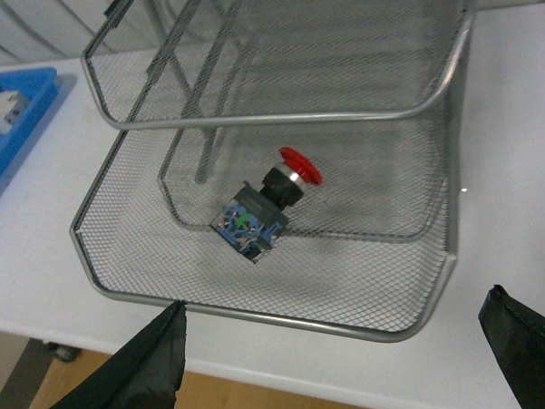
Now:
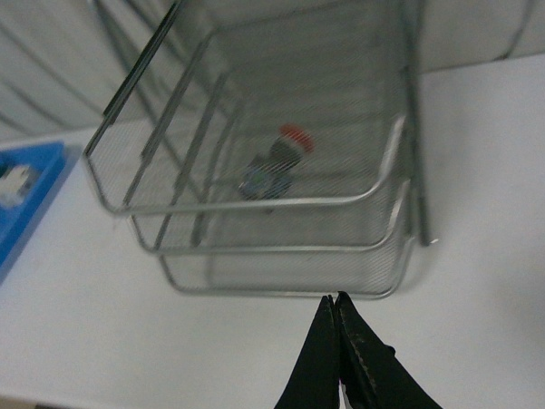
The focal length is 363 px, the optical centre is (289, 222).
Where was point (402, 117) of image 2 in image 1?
[469, 18]
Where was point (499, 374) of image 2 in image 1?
hidden
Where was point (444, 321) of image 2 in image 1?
[471, 272]
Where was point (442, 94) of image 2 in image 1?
[480, 36]
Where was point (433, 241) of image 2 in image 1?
[463, 190]
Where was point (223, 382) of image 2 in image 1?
[228, 324]
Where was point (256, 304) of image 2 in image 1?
hidden
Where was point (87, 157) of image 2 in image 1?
[86, 60]
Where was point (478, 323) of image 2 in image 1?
[508, 276]
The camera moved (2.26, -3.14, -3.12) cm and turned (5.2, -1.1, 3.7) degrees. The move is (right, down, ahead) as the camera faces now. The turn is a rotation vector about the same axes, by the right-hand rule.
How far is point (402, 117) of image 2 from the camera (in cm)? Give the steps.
Same point in image 1: (469, 18)
Lens distortion: small
With the camera's turn undone = (469, 18) rotated by (-5.2, 1.1, -3.7) degrees = (457, 47)
Disparity in y = 47 - 117 = -70 px
Pixels from centre = 47 - 222 = -175 px
Depth = (focal length * move down - pixels from centre * move ahead) / disparity = (363 * (-3.14) - (-175) * (-3.12)) / (-70) = (-1139.82 - 546) / (-70) = -1685.82 / (-70) = 24.1 cm
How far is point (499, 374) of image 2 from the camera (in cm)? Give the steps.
Same point in image 1: hidden, so can't triangulate
Estimated depth: about 29.7 cm
